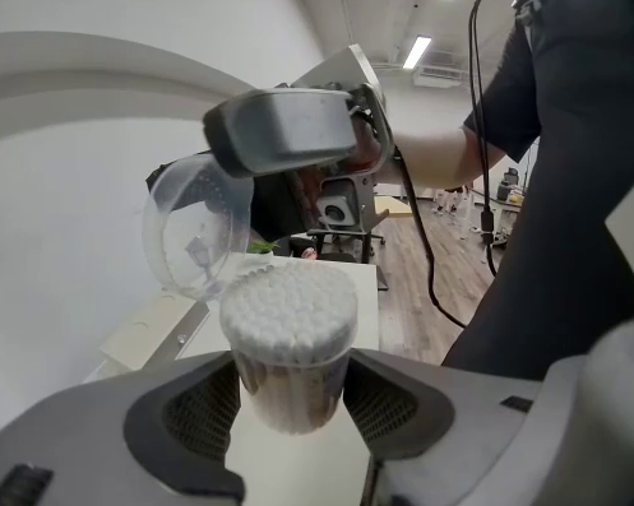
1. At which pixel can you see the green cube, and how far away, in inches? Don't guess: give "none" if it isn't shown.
none
2. depth check: point column 402, row 235 vs point column 387, row 258, which is farther
point column 402, row 235
3. For this photo, is point column 347, row 185 or point column 416, row 311 closer to the camera?
point column 347, row 185
4. Locate the cotton swab container and estimate the distance from the camera (inches). Don't guess: give "none" if it isn't shown.
column 287, row 361, 2 inches
